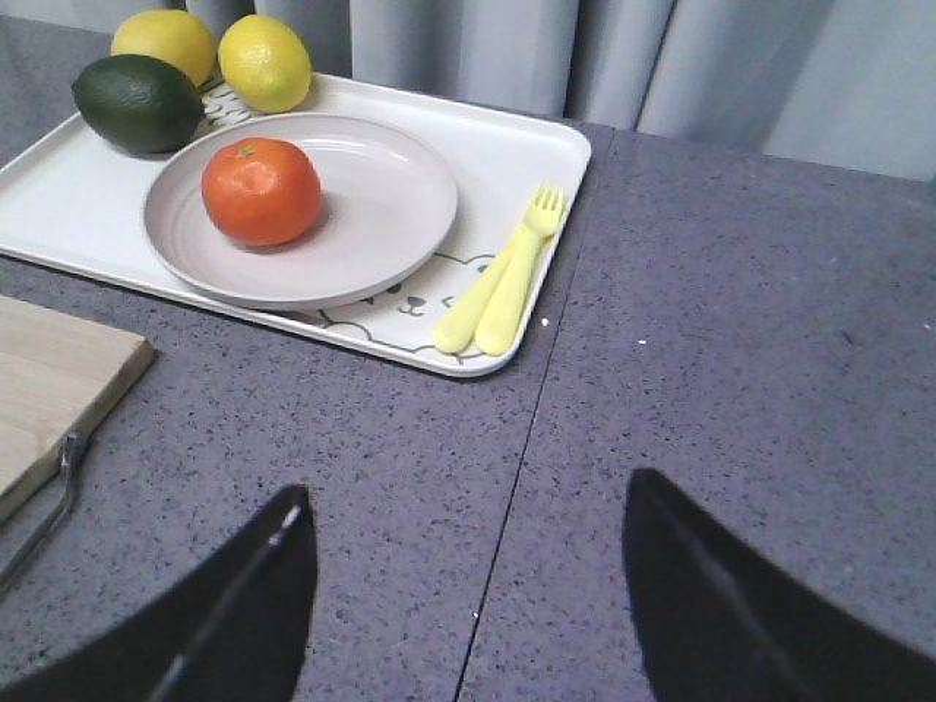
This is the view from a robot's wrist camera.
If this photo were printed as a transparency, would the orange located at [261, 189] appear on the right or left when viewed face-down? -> right
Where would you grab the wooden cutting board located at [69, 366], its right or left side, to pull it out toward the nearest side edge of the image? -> left
